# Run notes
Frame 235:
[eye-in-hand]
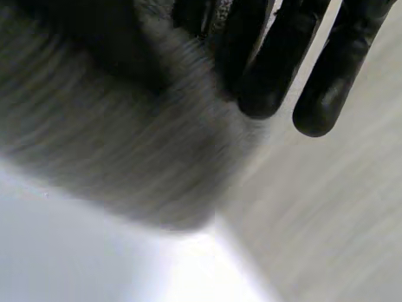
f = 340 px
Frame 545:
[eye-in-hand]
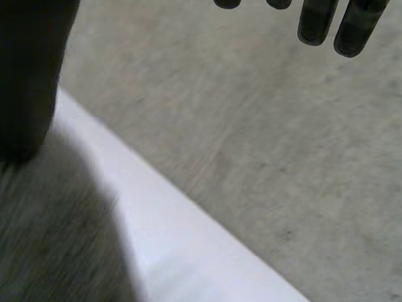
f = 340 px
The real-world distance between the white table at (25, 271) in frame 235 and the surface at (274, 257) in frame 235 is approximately 40.1 cm.
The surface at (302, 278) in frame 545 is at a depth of 64.1 cm.
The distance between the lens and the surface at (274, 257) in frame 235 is 62.0 cm.
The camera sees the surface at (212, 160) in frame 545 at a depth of 69.9 cm.
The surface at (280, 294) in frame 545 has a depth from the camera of 60.2 cm.
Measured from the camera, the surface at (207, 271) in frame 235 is 57.7 cm away.
